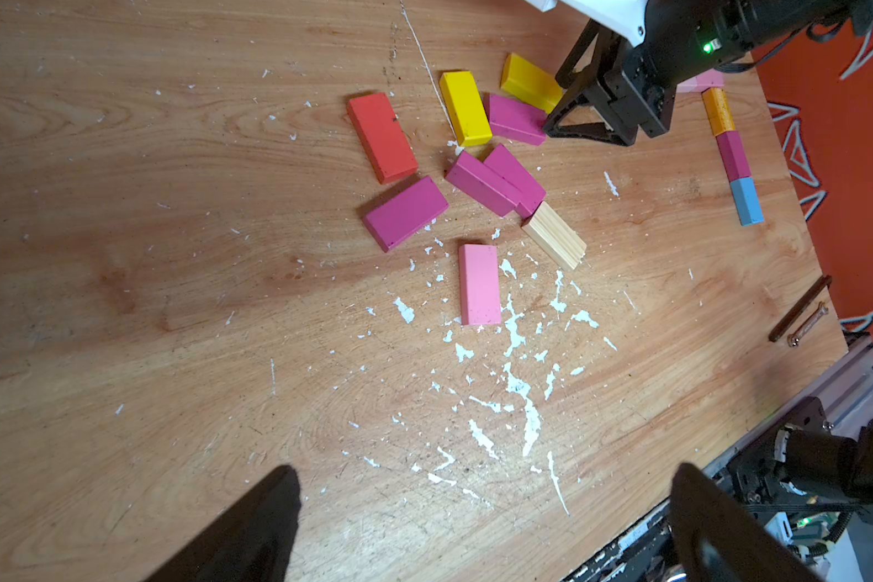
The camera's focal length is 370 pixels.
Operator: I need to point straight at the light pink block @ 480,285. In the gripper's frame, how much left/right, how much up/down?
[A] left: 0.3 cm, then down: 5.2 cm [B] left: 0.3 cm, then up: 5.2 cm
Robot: [A]
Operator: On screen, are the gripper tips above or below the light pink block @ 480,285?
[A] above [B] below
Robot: [B]
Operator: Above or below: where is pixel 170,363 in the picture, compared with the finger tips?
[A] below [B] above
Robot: [B]
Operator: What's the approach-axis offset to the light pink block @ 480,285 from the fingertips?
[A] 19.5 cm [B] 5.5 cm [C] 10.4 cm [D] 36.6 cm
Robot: [A]
